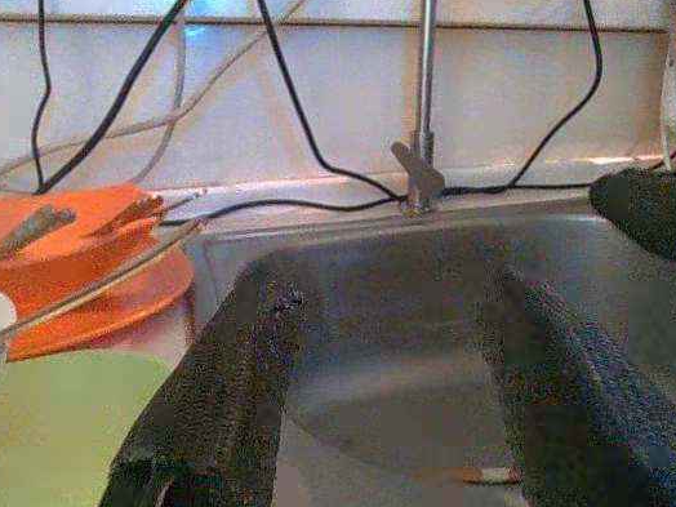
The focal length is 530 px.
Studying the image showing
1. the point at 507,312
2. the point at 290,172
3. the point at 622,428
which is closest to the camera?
the point at 622,428

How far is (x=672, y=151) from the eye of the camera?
62.2cm

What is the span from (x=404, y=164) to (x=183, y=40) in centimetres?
23.8

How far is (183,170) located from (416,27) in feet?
0.963

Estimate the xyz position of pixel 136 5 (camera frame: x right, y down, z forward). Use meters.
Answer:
(-0.180, -0.221, 0.469)

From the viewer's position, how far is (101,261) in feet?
1.042

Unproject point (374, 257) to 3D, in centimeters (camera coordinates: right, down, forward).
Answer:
(3.7, 0.4, 53.0)

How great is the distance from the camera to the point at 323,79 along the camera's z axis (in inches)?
21.92

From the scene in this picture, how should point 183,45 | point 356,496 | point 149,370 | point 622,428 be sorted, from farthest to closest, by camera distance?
point 183,45 > point 149,370 > point 356,496 > point 622,428

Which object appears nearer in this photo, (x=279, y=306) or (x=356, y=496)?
(x=279, y=306)

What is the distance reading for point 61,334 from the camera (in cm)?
29.3

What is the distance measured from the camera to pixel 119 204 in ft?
1.352

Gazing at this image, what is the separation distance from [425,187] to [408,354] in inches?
7.09

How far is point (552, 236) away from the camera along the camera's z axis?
0.577 m

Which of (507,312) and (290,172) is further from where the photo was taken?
(290,172)

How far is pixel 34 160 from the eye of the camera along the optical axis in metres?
0.481

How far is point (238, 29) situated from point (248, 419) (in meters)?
0.511

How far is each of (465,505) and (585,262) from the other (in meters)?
0.465

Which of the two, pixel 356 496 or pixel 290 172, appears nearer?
pixel 356 496

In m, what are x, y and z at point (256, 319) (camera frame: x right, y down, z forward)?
(-0.013, 0.010, 0.081)

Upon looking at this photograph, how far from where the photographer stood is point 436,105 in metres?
0.612

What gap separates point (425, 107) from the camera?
1.786 feet

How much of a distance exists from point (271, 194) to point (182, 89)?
0.458ft
